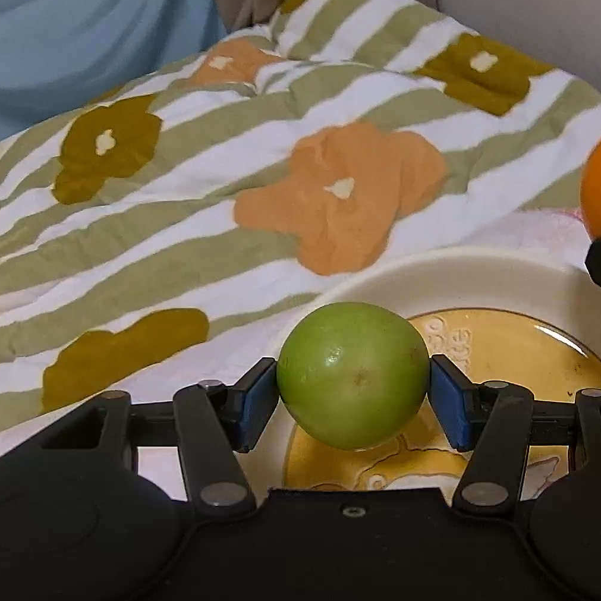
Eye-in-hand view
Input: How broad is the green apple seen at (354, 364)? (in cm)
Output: ~4.8 cm
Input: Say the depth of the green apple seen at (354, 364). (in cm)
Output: ~12.8 cm
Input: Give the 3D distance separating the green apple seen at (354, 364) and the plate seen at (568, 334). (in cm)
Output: ~13.0 cm
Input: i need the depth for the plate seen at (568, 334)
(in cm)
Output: ~20.2 cm
